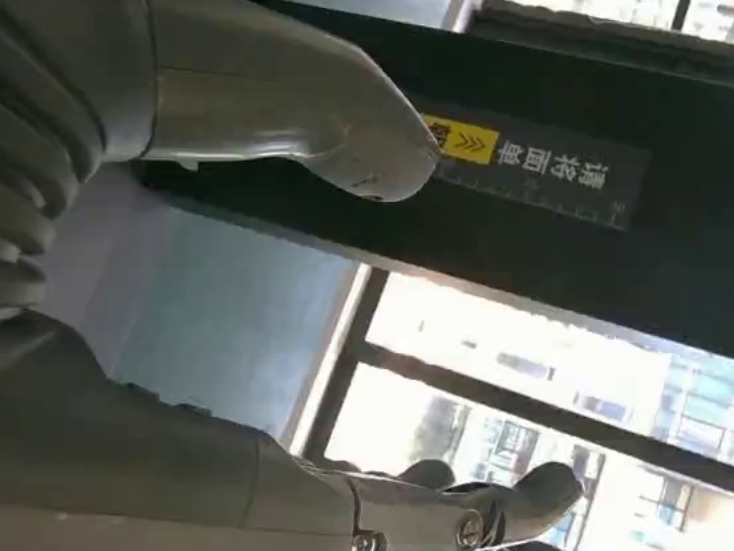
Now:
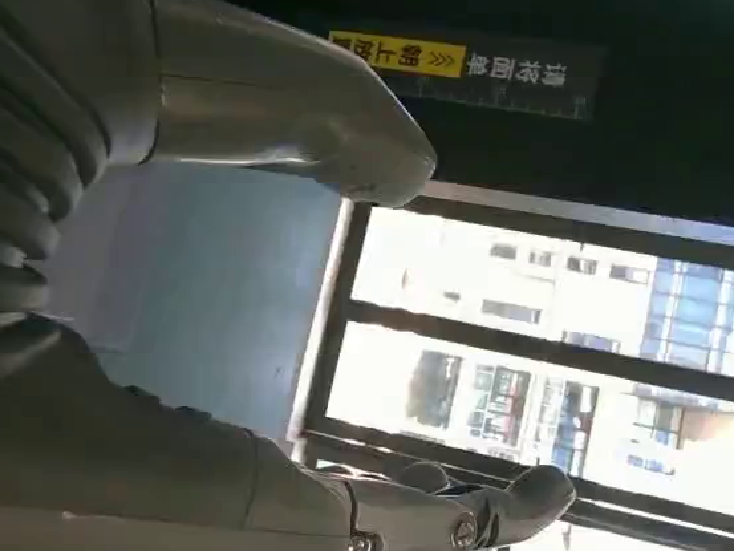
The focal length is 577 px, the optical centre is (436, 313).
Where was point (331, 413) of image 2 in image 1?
[331, 454]
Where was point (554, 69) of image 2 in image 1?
[593, 169]
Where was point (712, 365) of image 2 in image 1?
[724, 449]
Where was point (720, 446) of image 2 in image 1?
[727, 532]
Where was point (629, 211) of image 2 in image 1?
[662, 337]
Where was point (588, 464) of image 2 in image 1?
[586, 536]
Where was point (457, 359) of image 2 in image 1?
[466, 407]
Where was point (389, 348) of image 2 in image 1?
[397, 395]
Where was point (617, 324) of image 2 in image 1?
[632, 391]
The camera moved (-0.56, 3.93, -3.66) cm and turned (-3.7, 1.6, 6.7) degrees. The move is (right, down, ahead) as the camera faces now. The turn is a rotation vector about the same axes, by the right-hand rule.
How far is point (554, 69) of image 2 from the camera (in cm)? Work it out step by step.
Match in image 1: (593, 169)
Lens distortion: small
With the camera's turn undone = (593, 169) rotated by (3.7, -1.6, -6.7) degrees = (558, 113)
Disparity in y = 113 - 69 = 44 px
Pixels from centre = 113 - 313 = -200 px
Depth = (focal length * move down - pixels from centre * move ahead) / disparity = (577 * 3.93 - (-200) * (-3.66)) / 44 = (2267.61 - 732) / 44 = 1535.61 / 44 = 34.9 cm
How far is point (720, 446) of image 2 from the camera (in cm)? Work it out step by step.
Match in image 1: (727, 532)
Lens distortion: small
With the camera's turn undone = (727, 532) rotated by (3.7, -1.6, -6.7) degrees = (722, 455)
Disparity in y = 455 - 446 = 9 px, too small to triangulate
Estimated depth: about 234.1 cm
